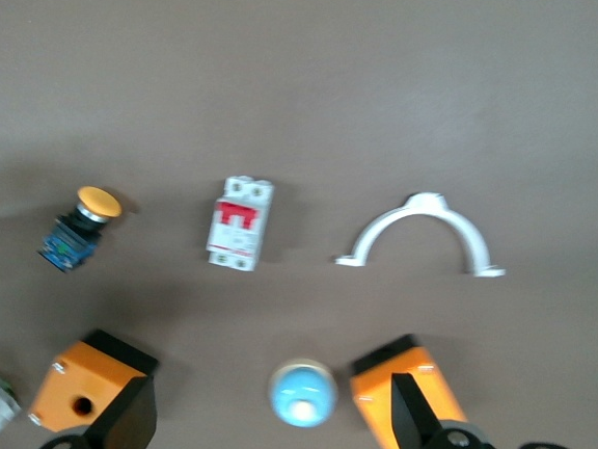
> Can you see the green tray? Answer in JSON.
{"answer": false}
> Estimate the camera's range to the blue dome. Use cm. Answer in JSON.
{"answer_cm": 37}
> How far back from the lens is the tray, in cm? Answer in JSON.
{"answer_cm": null}
